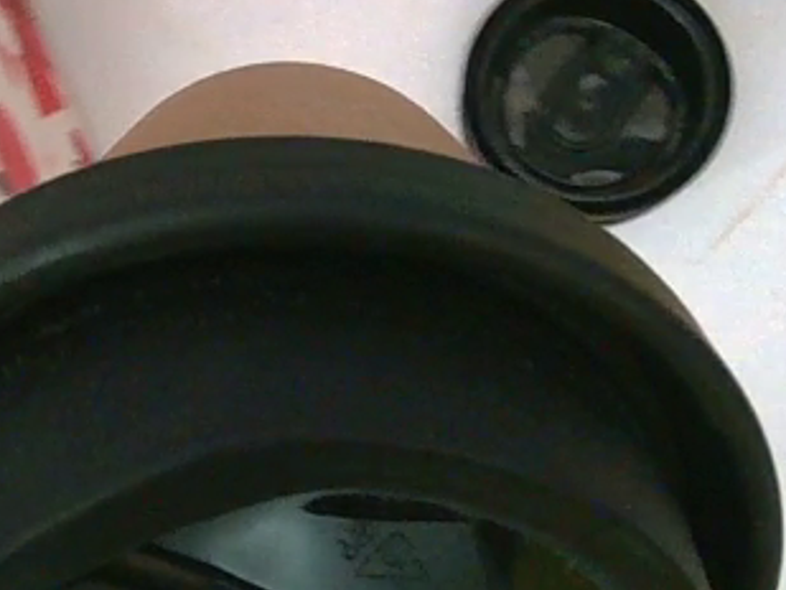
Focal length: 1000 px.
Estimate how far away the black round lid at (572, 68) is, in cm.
34.2
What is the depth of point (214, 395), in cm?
6.4
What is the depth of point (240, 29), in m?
0.403
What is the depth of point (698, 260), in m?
0.382
